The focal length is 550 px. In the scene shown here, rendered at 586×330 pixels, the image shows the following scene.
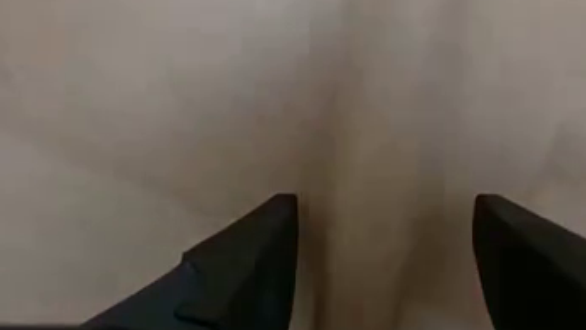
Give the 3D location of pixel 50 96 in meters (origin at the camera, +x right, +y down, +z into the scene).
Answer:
(-0.049, -0.014, 0.114)

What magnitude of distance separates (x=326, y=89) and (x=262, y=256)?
0.149ft

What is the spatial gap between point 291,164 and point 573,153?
0.192 feet

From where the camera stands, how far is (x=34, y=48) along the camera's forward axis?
0.371 ft

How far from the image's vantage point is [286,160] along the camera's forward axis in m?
0.112

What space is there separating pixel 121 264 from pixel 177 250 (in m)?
0.012

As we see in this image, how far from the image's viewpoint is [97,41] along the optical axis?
0.112 meters

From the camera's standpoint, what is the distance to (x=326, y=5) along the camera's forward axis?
110mm

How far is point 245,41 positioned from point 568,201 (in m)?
0.074

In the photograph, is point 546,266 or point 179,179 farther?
point 179,179

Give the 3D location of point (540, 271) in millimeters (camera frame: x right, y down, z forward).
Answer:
(36, 15, 77)

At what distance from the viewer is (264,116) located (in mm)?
112

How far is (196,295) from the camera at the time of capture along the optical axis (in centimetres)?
6.6

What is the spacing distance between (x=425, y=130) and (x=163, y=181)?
0.054 metres

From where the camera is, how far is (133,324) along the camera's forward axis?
60mm

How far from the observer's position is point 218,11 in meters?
0.111

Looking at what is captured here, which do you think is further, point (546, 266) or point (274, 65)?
point (274, 65)

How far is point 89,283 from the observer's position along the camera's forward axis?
0.381 ft

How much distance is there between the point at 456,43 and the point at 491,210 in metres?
0.036

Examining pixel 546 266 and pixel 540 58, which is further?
pixel 540 58

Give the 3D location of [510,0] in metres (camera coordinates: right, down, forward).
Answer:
(0.045, -0.034, 0.108)
